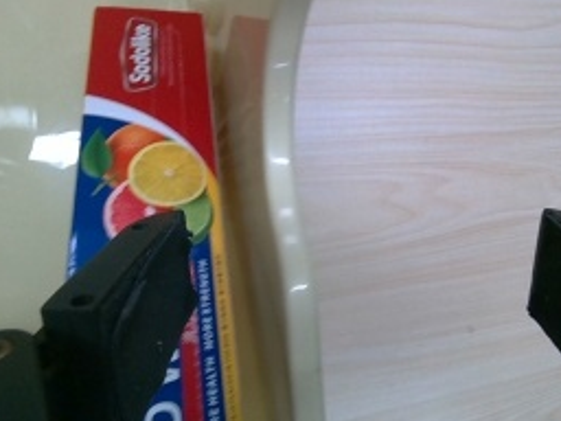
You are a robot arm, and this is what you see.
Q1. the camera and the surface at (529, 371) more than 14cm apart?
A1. Yes

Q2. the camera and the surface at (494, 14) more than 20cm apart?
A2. Yes

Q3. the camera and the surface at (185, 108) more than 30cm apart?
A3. No

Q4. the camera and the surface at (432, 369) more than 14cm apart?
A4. Yes

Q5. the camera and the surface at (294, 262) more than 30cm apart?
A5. No

